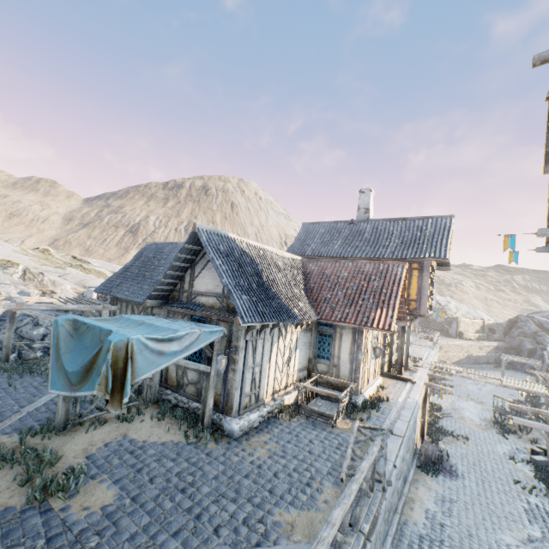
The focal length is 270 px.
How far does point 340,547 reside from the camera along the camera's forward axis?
424 centimetres

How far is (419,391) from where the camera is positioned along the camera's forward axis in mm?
13766

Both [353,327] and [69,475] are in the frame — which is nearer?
[69,475]

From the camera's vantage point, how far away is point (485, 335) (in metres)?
42.5

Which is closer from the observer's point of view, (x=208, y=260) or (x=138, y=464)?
(x=138, y=464)

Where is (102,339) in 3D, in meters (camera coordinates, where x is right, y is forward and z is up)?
(-4.06, 6.47, -1.53)

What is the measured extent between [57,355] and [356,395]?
1050 centimetres

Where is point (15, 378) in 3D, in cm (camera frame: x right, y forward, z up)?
(-1005, 1066, -405)

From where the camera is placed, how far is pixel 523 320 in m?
41.8

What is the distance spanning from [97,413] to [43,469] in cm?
243

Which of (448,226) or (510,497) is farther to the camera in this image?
(448,226)

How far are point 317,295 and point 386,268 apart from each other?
3474 mm

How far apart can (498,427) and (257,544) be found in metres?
21.1

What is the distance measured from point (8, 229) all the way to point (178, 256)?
288 feet

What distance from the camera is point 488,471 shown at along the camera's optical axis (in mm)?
13445

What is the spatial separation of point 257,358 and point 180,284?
4208mm

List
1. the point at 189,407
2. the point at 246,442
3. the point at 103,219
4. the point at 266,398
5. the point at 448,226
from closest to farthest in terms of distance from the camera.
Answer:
1. the point at 246,442
2. the point at 189,407
3. the point at 266,398
4. the point at 448,226
5. the point at 103,219

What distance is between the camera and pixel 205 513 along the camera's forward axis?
17.6ft

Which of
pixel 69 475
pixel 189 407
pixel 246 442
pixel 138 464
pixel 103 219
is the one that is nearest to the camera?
pixel 69 475

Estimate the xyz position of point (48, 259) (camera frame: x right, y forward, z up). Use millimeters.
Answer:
(-21602, 26234, 1435)

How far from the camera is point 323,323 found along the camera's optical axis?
41.1 feet

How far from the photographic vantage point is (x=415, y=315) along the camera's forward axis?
15.9 m

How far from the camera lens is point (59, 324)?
7.31 meters
